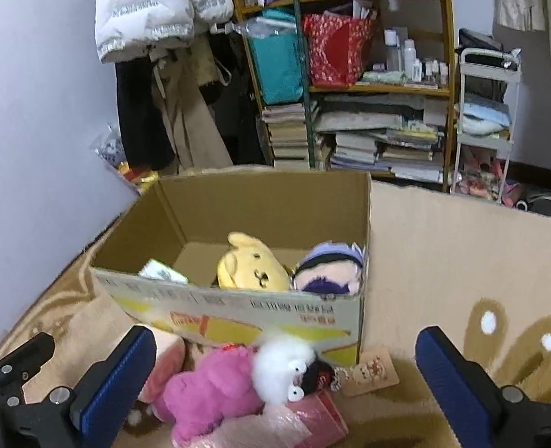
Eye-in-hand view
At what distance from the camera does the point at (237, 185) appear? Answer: 32.5 cm
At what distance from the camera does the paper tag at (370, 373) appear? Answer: 23.9 cm
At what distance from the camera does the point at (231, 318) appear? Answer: 22.9 cm
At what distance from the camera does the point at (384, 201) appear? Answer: 42.9 cm
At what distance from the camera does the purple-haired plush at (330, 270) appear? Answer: 25.6 cm
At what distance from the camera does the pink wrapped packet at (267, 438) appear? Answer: 19.2 cm
